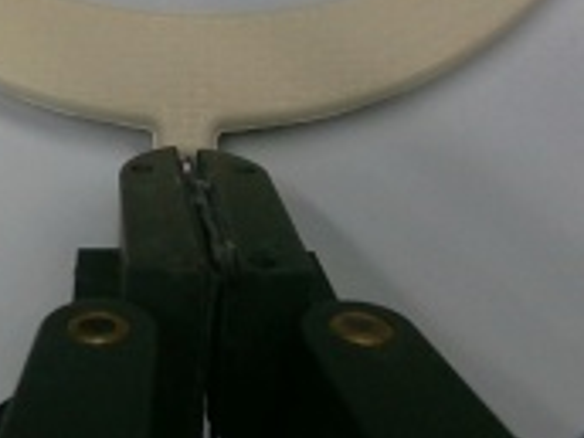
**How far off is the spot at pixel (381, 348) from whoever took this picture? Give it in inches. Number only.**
2.8

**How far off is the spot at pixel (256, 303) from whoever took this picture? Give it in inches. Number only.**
2.9

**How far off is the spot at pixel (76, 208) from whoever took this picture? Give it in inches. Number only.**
4.2

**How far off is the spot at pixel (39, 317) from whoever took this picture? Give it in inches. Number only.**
4.1

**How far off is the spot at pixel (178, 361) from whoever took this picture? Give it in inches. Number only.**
2.9

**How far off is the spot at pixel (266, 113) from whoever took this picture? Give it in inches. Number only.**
3.9

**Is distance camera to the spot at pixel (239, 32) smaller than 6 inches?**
yes

